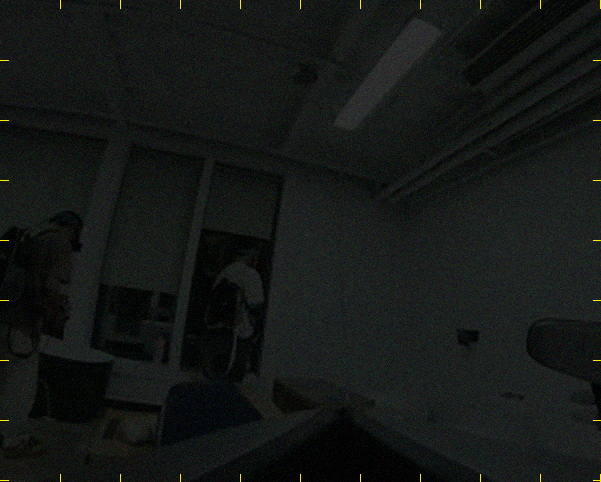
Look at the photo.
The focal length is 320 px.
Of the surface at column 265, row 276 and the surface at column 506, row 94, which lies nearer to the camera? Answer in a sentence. Checking the surface at column 265, row 276 against the surface at column 506, row 94, the one with less depth is the surface at column 506, row 94.
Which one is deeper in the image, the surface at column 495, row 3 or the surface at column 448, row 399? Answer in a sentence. Out of the surface at column 448, row 399 and the surface at column 495, row 3, the one further from the camera is the surface at column 448, row 399.
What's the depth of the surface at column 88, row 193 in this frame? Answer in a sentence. The surface at column 88, row 193 appears at a camera distance of 10.2 feet.
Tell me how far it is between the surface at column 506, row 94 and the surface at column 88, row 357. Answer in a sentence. The distance separating the surface at column 506, row 94 and the surface at column 88, row 357 is roughly 12.4 feet.
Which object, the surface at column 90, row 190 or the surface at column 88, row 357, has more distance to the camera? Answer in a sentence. Between the surface at column 90, row 190 and the surface at column 88, row 357, the one lying at greater depth is the surface at column 90, row 190.
